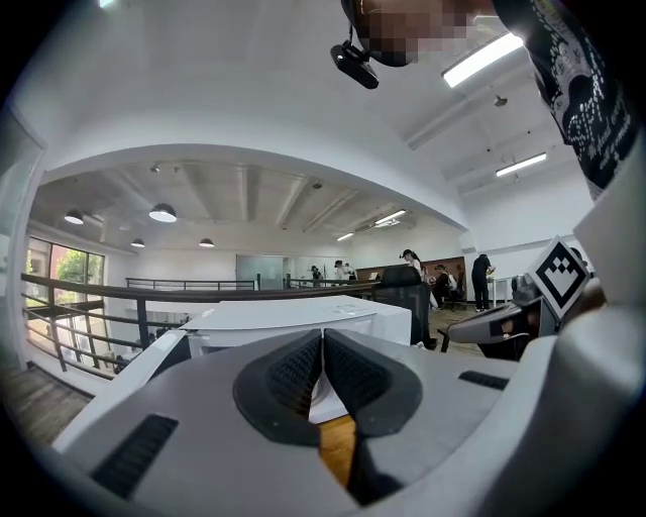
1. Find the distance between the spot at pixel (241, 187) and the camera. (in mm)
3603 mm.
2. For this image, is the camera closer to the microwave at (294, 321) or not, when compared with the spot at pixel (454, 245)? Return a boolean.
True
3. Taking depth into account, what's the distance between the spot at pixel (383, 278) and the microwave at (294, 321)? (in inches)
45.9 in.
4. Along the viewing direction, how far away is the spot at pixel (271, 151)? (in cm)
113.6 cm.
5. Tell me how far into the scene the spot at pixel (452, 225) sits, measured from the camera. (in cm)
309.1 cm.
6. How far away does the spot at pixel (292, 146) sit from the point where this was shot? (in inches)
48.9 in.
